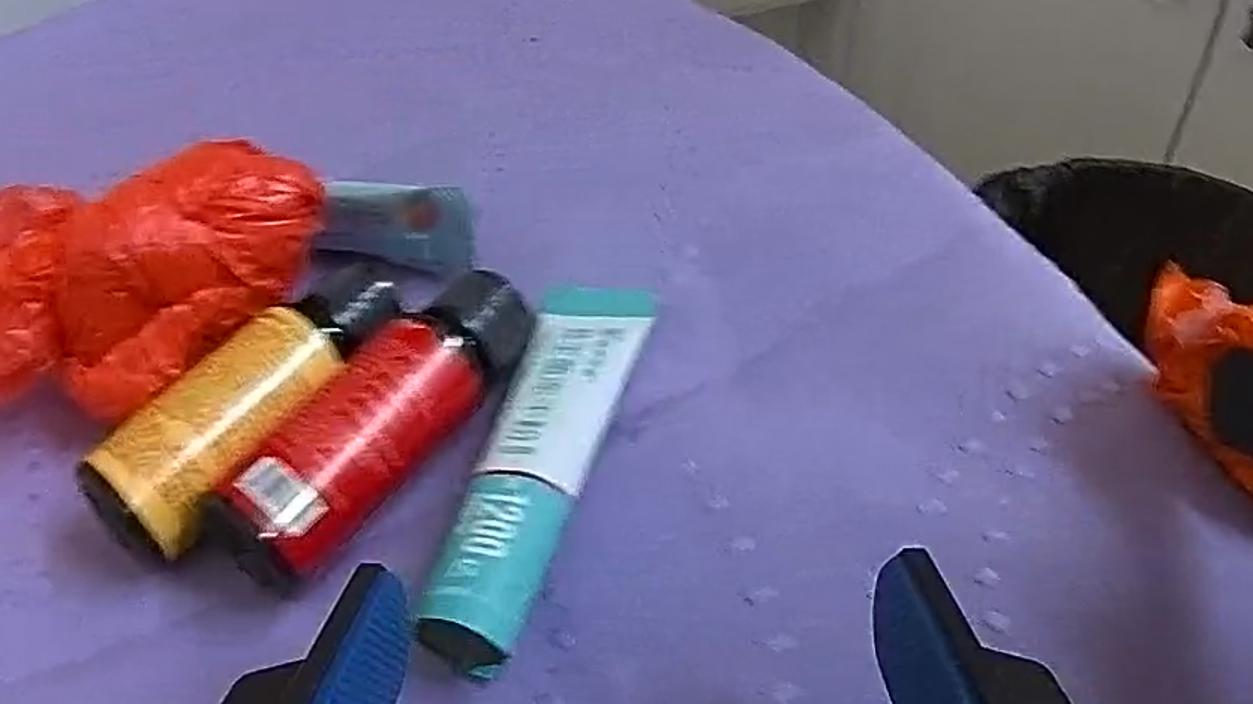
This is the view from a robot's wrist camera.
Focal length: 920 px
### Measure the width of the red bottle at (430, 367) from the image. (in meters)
0.021 metres

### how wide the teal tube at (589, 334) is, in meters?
0.017 metres

